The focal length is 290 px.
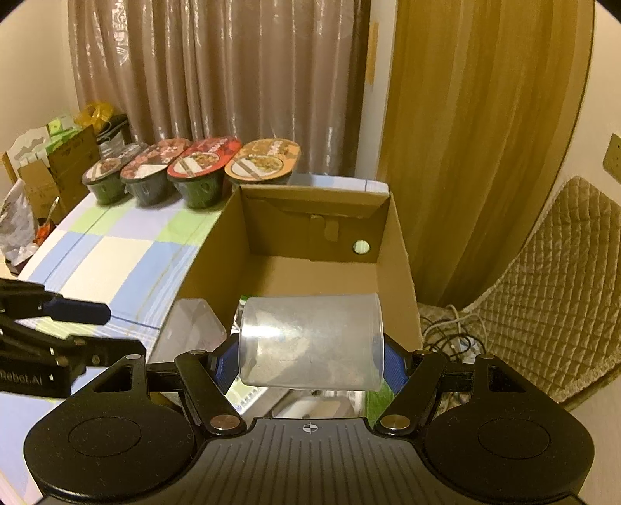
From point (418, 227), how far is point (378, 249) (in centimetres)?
34.4

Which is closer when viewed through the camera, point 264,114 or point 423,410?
point 423,410

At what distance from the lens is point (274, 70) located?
116.8 centimetres

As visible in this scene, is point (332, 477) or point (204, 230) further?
point (204, 230)

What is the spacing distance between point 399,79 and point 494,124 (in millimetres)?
232

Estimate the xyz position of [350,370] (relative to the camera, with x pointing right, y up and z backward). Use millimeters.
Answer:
(18, -39, -111)

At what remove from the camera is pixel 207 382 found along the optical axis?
7.5 centimetres

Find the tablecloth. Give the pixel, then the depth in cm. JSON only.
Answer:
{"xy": [116, 256], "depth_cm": 46.3}

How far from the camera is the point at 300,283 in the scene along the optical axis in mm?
426

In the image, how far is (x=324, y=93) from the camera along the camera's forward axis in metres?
1.210

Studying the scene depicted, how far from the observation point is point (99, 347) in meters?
0.173

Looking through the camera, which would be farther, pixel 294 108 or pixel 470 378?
pixel 294 108

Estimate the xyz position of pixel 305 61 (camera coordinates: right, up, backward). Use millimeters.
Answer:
(2, 977, -1121)

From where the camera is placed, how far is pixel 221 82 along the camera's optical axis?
48.39 inches

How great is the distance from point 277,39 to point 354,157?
73.5 cm

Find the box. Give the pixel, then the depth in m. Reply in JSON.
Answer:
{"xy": [400, 264], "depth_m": 0.303}

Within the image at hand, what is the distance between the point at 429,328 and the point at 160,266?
0.628 meters

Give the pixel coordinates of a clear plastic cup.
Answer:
(310, 342)

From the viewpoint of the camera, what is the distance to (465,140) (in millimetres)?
525

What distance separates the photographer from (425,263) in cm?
79.5
